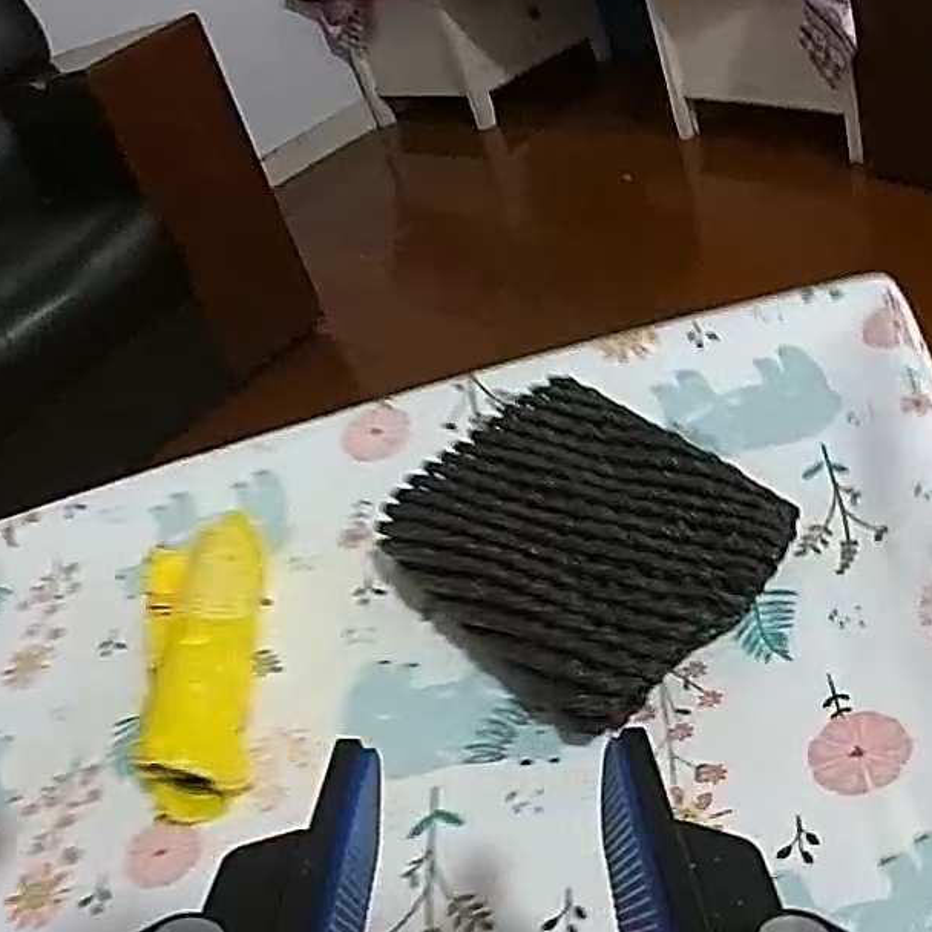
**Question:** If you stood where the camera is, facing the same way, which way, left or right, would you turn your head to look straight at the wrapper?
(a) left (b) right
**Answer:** a

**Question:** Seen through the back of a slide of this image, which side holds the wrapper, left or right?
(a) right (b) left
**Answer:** a

